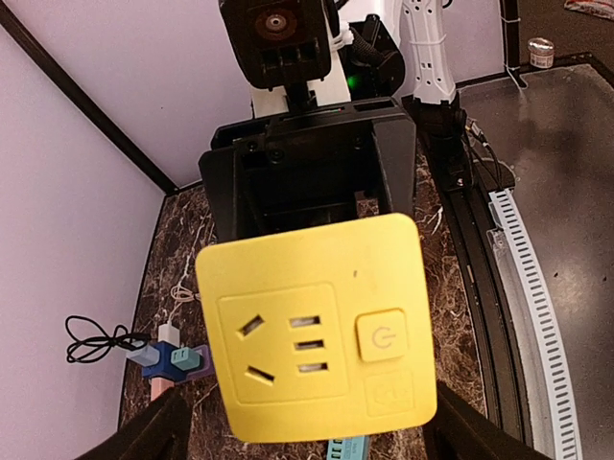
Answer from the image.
Query: In the wrist camera image, what side-to-side and up-down translation aligns the tool tip with the teal power strip at x=350, y=448? A rough figure will do.
Result: Go 3 in right and 13 in down.
Query: How far does the hand need to go straight ahead to be even with the teal power strip at x=350, y=448? A rough figure will do.
Result: Approximately 6 in.
